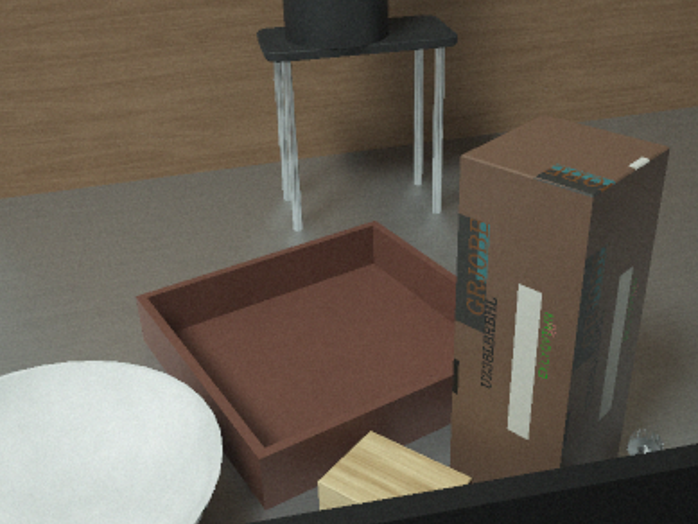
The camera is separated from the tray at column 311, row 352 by 59.2 centimetres.
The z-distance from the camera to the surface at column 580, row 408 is 41.2 centimetres.
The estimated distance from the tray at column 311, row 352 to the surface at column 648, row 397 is 22.7 centimetres.
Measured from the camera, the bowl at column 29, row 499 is 47.8 centimetres away.
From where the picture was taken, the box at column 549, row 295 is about 38.0 centimetres away.
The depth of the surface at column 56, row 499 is 47.8 centimetres.
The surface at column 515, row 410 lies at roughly 42.5 centimetres from the camera.
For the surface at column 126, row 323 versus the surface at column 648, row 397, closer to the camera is the surface at column 648, row 397.
